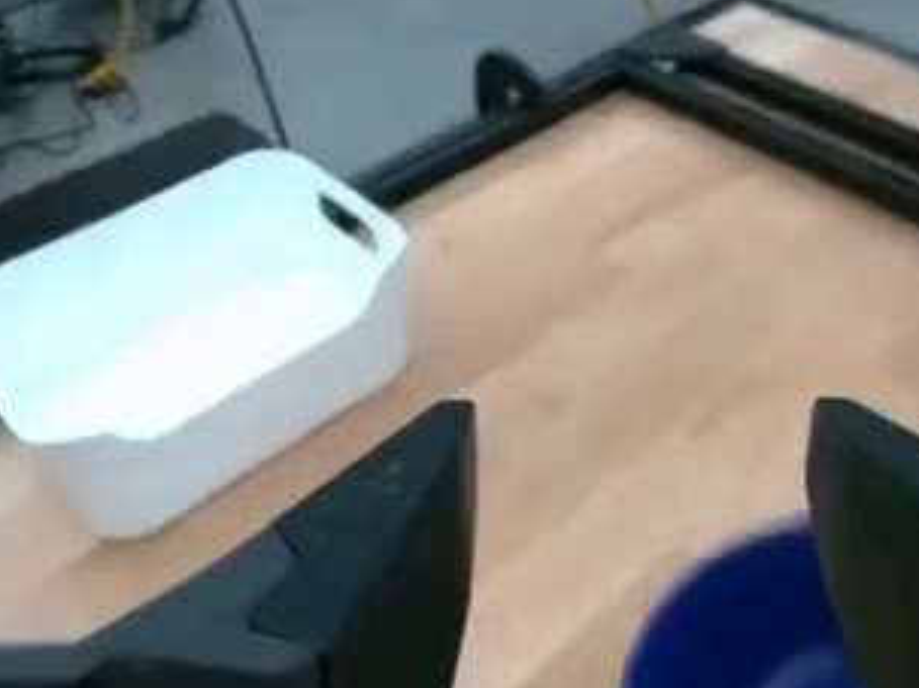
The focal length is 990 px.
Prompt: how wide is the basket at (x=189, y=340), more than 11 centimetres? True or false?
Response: true

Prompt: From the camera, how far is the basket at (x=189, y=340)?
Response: Around 53.5 centimetres.

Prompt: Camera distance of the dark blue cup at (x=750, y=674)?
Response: About 26.1 centimetres.

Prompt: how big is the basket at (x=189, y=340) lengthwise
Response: That's around 21.1 centimetres.

